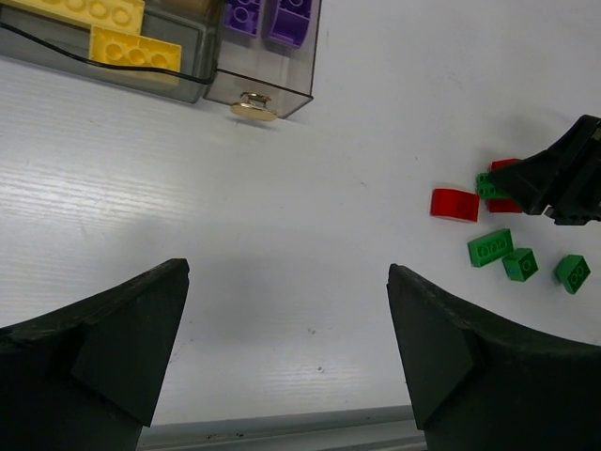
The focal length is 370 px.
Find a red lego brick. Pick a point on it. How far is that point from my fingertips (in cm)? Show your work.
Where the fingertips would meet: at (285, 270), depth: about 14.9 cm
Red lego brick: at (452, 204), depth: about 41.1 cm
Ahead = object depth - fingertip depth = 41.1 - 14.9 = 26.2 cm
Right of the fingertips: about 17.5 cm
Down from the fingertips: about -4.4 cm
Straight-line distance = sqrt(ahead^2 + right^2 + down^2) = sqrt(26.2^2 + 17.5^2 + (-4.4)^2) = 31.8 cm
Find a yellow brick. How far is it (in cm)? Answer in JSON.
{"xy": [117, 14], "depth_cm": 28.2}
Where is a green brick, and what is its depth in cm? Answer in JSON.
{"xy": [489, 248], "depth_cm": 44.9}
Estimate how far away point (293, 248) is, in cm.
35.9
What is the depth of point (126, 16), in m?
0.284
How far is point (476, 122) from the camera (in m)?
0.452
